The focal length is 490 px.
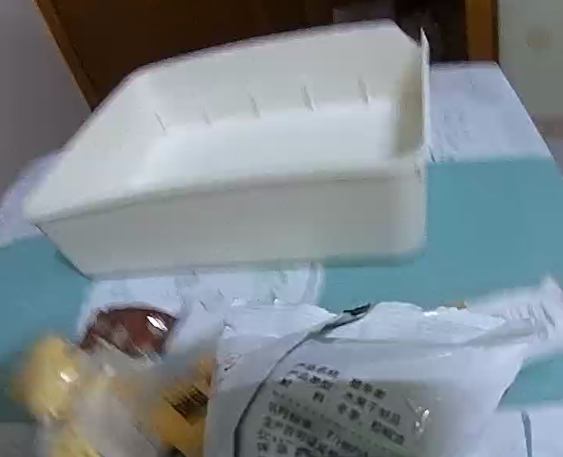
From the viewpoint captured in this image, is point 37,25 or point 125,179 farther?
point 37,25

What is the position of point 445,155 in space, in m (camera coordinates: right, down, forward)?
(0.138, -0.067, 0.398)

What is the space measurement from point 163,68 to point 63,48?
4.394ft

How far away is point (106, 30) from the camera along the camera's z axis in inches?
60.43

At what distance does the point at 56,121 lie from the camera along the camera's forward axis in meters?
1.54

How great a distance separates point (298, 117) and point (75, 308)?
28.9 cm

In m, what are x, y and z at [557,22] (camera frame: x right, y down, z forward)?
(0.506, -0.441, 0.777)

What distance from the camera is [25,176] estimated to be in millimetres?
648

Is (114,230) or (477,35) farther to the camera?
(477,35)

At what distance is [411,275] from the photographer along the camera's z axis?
31.0 centimetres

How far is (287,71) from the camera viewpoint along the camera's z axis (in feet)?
1.60

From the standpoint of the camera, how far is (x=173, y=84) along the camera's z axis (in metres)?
0.52

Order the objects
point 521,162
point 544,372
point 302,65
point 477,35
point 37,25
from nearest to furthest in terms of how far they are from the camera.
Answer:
point 544,372, point 521,162, point 302,65, point 477,35, point 37,25

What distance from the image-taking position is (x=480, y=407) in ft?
0.28

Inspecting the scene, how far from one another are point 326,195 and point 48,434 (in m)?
0.23

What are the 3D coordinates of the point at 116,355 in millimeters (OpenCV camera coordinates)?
(-108, 77, 292)

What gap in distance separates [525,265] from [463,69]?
0.32 metres

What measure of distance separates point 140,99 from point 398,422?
510 millimetres

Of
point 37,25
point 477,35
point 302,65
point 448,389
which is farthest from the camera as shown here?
point 37,25

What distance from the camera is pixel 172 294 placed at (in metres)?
0.36

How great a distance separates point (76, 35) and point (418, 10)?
1.14m

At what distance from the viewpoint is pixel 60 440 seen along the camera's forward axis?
0.26 m

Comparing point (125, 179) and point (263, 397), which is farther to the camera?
point (125, 179)
